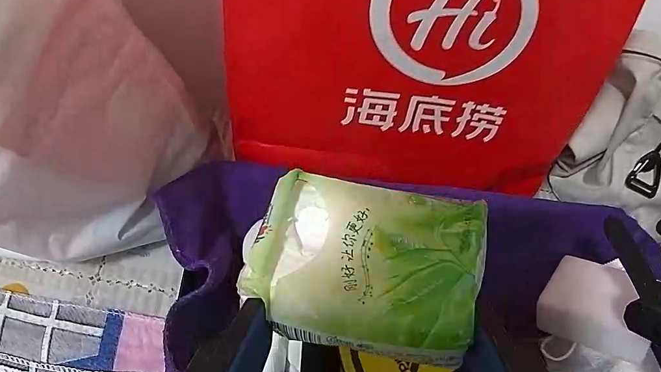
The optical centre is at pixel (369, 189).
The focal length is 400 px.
Find the light green tissue pack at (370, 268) in the camera frame (x right, y down, z forward) and report its coordinates in centimetres.
0.1, 1.8, 11.4
